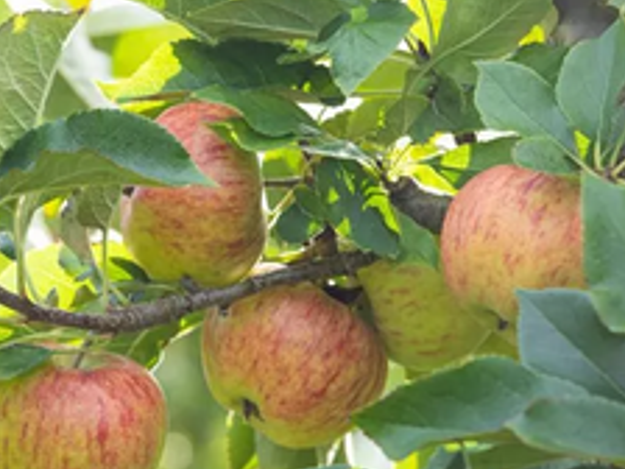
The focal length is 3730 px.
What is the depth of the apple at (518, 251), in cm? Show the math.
Edges: (512, 165), (512, 326)
True size ≈ 5.3 cm
Size in pixels = 326 − 165 = 161 px
Distance from the camera = focal length × true size / size in pixels = 3730 × 5.3 / 161 = 122.8 cm
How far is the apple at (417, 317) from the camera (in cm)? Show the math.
Edges: (373, 321), (494, 321)
True size ≈ 4.3 cm
Size in pixels = 494 − 373 = 121 px
Distance from the camera = focal length × true size / size in pixels = 3730 × 4.3 / 121 = 132.6 cm
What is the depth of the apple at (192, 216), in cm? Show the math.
Edges: (195, 101), (196, 285)
True size ≈ 6.4 cm
Size in pixels = √((196 − 195)² + (285 − 101)²) = 184 px
Distance from the camera = focal length × true size / size in pixels = 3730 × 6.4 / 184 = 129.7 cm
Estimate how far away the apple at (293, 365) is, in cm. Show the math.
Edges: (201, 365), (387, 365)
True size ≈ 6.6 cm
Size in pixels = 387 − 201 = 186 px
Distance from the camera = focal length × true size / size in pixels = 3730 × 6.6 / 186 = 132.4 cm
